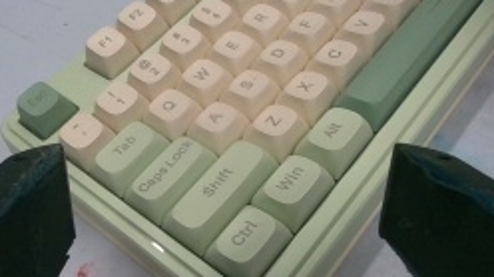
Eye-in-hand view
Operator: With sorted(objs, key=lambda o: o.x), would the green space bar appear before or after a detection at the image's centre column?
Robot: after
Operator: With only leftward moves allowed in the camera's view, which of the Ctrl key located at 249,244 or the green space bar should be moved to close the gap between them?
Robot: the green space bar
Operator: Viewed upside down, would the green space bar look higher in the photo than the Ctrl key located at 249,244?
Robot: no
